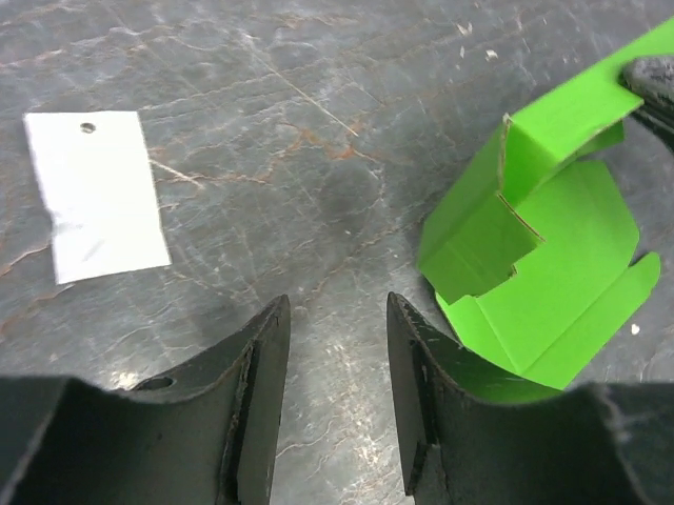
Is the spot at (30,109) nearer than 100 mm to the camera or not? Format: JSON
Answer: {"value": false}
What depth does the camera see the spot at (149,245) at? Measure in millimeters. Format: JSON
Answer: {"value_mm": 186}
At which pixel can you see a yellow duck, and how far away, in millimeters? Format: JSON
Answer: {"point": null, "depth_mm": null}
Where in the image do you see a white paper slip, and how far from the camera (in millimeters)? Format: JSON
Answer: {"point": [97, 195], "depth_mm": 184}
